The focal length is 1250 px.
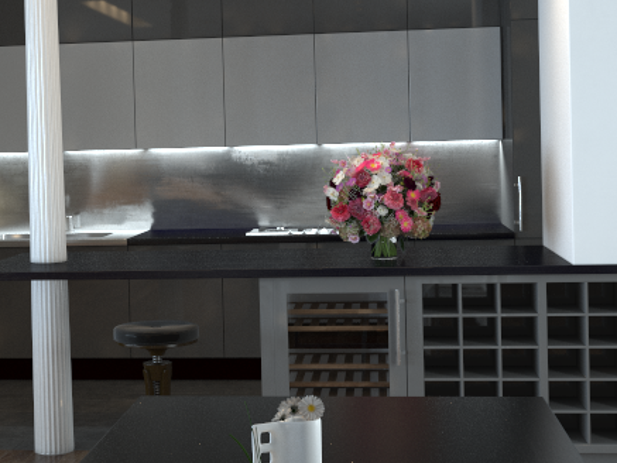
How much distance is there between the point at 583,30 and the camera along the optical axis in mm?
5393

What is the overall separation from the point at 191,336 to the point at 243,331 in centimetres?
239

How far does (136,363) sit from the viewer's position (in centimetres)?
793

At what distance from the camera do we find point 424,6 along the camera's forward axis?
8.06 metres

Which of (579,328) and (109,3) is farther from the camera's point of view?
(109,3)

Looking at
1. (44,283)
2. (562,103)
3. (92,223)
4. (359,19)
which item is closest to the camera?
(562,103)

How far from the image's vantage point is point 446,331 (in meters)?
5.86

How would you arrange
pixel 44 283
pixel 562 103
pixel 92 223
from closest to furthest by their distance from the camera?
1. pixel 562 103
2. pixel 44 283
3. pixel 92 223

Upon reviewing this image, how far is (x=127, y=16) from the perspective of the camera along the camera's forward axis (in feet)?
26.8

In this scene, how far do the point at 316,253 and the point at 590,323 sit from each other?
133 centimetres

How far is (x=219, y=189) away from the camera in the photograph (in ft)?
28.2

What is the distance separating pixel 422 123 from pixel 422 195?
2.44 metres

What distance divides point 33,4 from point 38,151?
2.33ft

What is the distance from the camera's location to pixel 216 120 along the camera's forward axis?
819cm

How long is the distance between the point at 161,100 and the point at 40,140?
2.30 meters

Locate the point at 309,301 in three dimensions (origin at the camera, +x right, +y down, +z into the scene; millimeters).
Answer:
(3, 308, 5590)

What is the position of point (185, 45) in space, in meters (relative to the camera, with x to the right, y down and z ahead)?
(-0.81, -1.22, 8.16)

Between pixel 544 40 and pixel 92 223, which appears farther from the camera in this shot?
pixel 92 223

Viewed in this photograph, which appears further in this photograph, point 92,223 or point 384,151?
point 92,223

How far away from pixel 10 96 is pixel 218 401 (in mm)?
5037

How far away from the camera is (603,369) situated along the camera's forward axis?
5.75 meters

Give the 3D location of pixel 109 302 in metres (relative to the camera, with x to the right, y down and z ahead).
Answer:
(-1.26, 0.45, 7.89)

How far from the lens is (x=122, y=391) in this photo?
7592 millimetres
